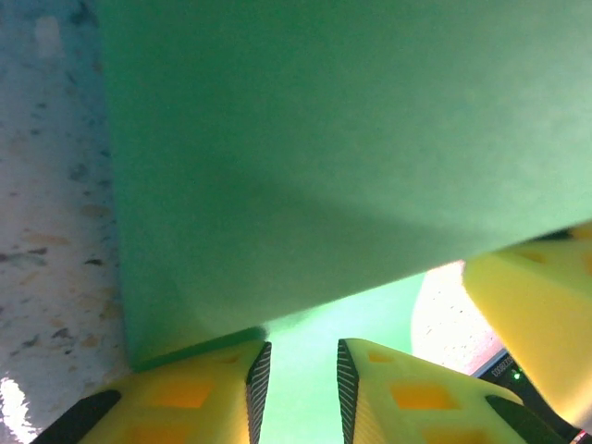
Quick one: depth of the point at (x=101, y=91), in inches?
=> Around 1.6 in
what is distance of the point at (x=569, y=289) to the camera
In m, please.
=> Around 0.072 m
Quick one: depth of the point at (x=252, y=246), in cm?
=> Around 6.7 cm
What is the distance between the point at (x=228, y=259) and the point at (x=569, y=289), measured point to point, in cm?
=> Around 6.8 cm
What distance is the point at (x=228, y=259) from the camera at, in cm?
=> Around 6.6 cm
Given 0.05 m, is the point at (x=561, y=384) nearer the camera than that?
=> No
